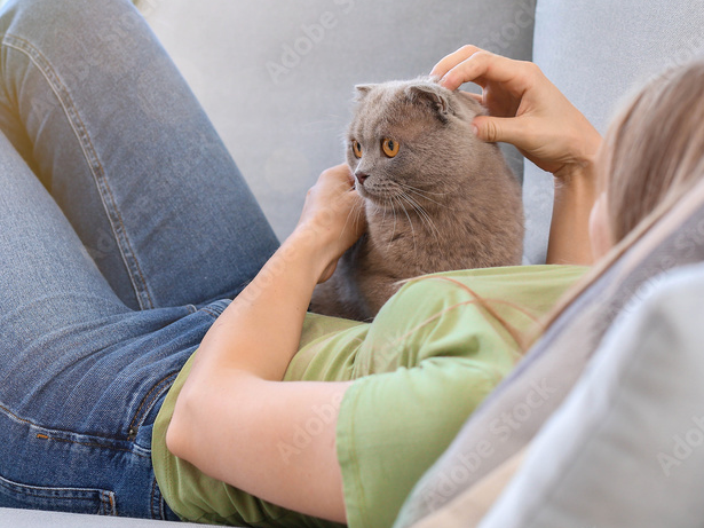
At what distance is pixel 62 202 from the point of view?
1.31m

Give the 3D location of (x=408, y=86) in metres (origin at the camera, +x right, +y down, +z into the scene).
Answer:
(0.08, -0.26, 1.16)

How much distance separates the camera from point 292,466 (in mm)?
707

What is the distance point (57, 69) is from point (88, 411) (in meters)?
0.58

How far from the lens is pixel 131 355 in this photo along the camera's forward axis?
1.01 m

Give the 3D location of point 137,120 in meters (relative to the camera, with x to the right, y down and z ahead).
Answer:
(-0.32, -0.22, 1.25)

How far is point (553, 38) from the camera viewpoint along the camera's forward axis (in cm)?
138

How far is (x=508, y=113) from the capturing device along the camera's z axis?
1.22 meters

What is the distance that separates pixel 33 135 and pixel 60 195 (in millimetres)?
111

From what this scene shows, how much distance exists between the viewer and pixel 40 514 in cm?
86

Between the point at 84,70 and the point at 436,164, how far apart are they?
561mm

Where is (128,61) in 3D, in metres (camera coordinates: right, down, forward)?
(-0.34, -0.31, 1.28)

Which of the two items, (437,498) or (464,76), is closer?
(437,498)

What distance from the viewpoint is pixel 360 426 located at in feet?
2.18

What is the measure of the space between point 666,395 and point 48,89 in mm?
1134

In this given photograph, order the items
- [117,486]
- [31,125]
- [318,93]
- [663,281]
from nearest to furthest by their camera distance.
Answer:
[663,281], [117,486], [31,125], [318,93]

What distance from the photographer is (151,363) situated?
985 millimetres

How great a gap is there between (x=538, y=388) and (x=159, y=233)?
830 millimetres

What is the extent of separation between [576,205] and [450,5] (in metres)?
0.53

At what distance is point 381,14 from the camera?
5.21ft

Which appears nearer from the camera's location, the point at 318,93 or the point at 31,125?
the point at 31,125

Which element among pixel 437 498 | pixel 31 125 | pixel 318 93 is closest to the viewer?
pixel 437 498

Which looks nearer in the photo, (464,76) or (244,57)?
(464,76)
